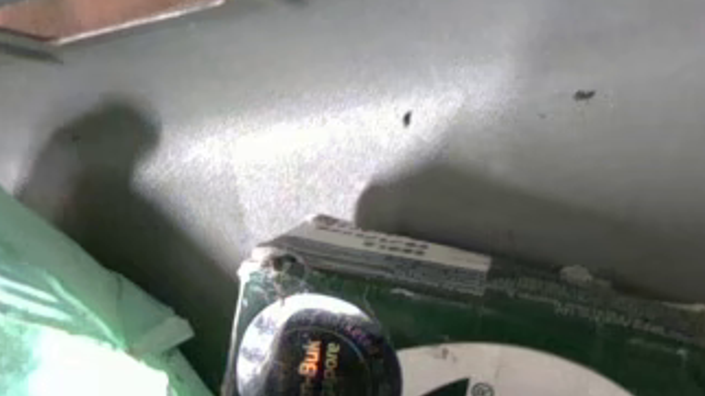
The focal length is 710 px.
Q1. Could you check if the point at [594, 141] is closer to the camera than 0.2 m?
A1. yes

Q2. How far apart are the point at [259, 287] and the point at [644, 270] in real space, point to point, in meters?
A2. 0.05 m

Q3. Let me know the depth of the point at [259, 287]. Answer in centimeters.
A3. 8 cm

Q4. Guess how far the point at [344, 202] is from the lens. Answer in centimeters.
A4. 10 cm

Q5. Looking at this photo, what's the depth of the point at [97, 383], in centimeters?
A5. 10 cm

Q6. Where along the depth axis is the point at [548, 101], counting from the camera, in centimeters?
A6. 9 cm

